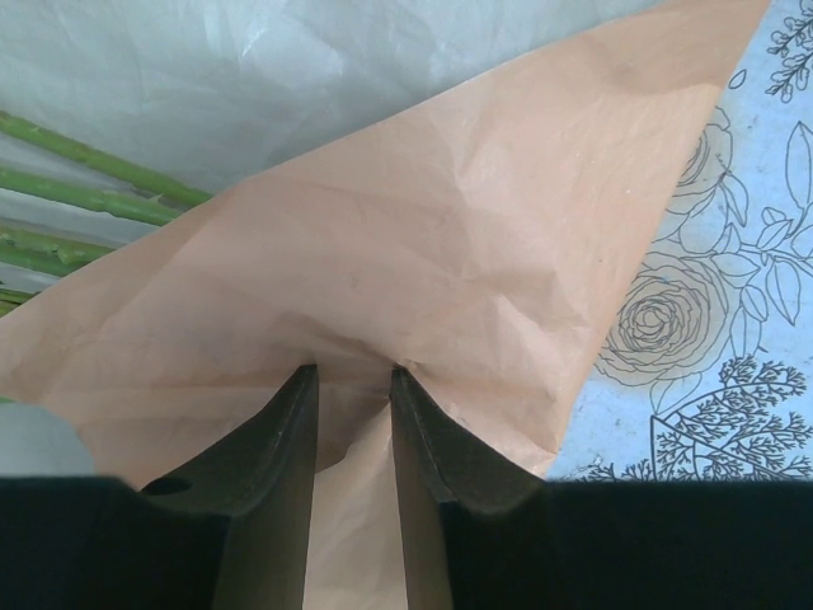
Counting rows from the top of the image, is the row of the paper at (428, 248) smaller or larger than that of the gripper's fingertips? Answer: smaller
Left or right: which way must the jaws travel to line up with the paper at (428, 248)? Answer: right
